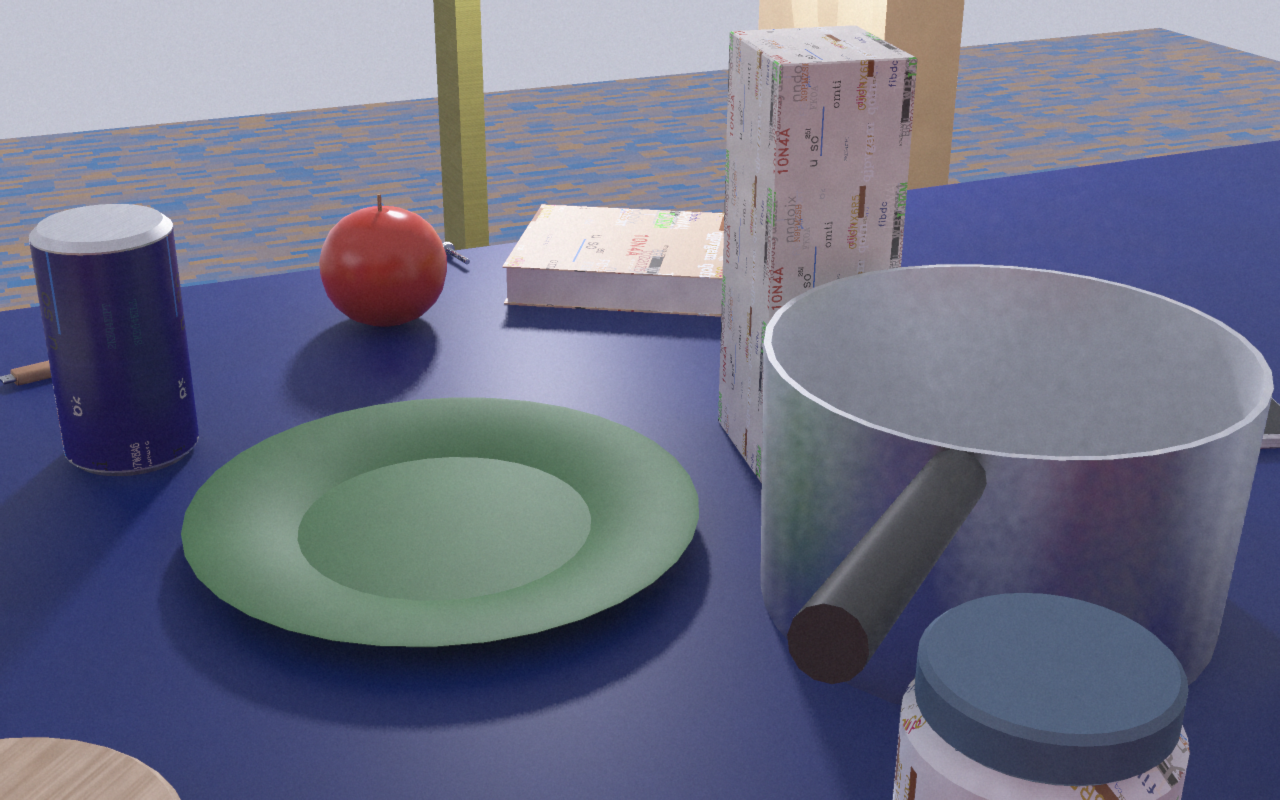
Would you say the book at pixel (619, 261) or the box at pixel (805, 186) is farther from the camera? The book
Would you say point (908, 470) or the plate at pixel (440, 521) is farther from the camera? The plate at pixel (440, 521)
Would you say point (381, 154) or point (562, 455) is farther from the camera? Point (381, 154)
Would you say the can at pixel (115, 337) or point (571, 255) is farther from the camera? Point (571, 255)
